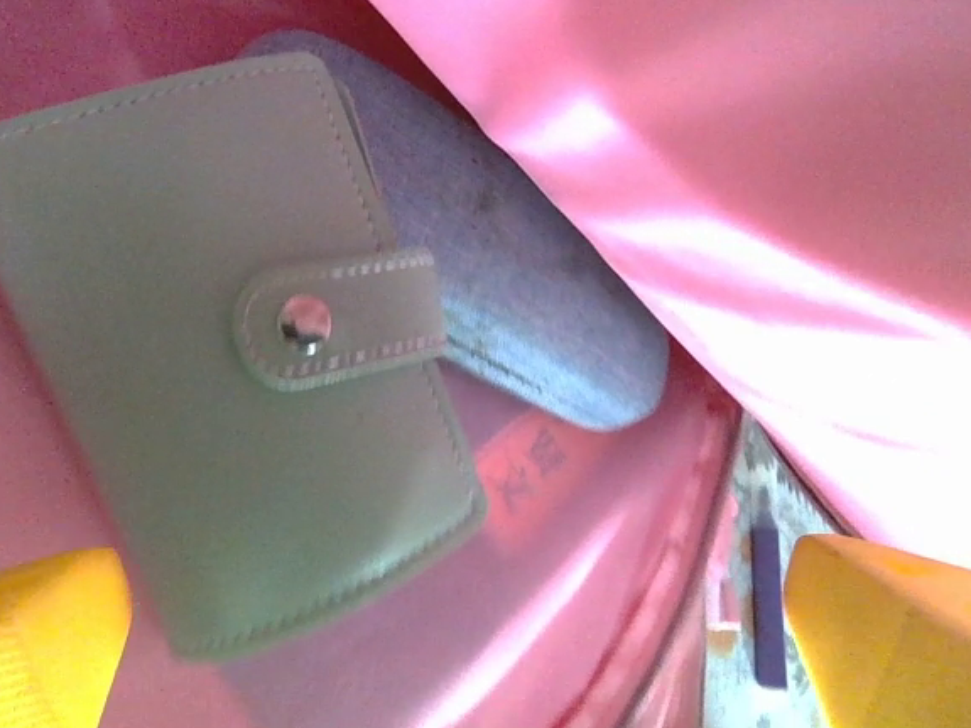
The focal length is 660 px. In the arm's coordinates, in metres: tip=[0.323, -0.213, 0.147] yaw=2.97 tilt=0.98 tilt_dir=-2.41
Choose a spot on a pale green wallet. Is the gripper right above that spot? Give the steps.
Pale green wallet: at (218, 352)
Going straight down, the gripper lands at: (326, 563)
Error right in the picture ≈ -0.021 m
Error up in the picture ≈ 0.037 m
Picture right, in the arm's axes = (cos(yaw), sin(yaw)) = (cos(2.97), sin(2.97)) = (-0.985, 0.171)
Picture up, in the arm's axes = (-sin(yaw), cos(yaw)) = (-0.171, -0.985)
Move = error right × picture right + error up × picture up = -0.021 × (-0.985, 0.171) + 0.037 × (-0.171, -0.985) = (0.014, -0.040) m
Goal = tip + move = (0.323, -0.213) + (0.014, -0.040) = (0.337, -0.253) m
Length of the move = √(0.014² + (-0.040)²) = 0.042 m
Lined up (within 0.02 m)? 0.042 ≥ 0.02, so no
